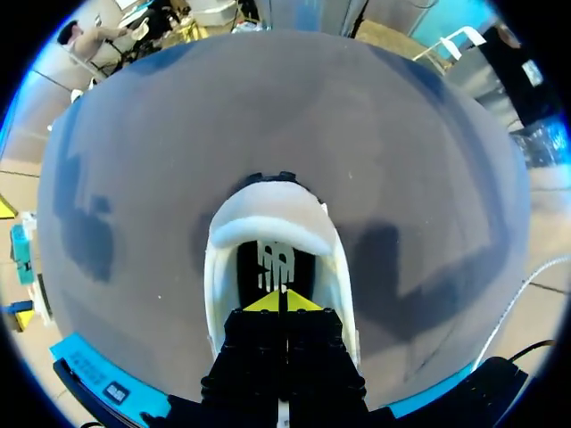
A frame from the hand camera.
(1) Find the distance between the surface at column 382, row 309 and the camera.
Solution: 7.1 inches
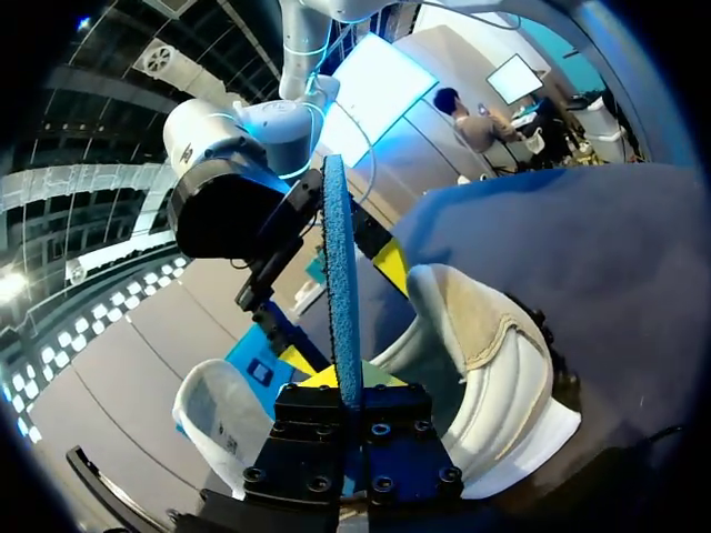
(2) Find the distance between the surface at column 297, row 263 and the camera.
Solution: 97.2 inches
